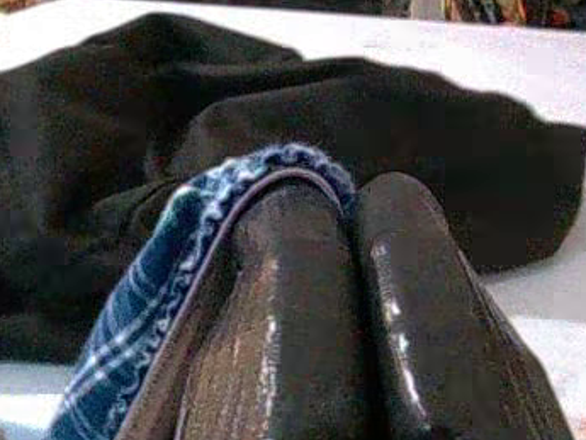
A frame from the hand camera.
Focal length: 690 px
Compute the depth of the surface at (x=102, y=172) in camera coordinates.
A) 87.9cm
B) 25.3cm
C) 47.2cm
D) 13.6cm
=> B) 25.3cm
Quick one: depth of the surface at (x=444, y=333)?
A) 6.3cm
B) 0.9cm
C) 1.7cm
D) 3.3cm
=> A) 6.3cm
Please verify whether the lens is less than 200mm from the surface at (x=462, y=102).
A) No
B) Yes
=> A) No
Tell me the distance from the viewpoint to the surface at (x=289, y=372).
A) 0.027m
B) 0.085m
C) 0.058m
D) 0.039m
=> C) 0.058m
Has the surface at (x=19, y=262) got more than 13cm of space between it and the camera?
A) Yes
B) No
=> A) Yes
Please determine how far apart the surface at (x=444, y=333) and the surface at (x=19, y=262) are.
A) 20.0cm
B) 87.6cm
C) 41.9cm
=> A) 20.0cm
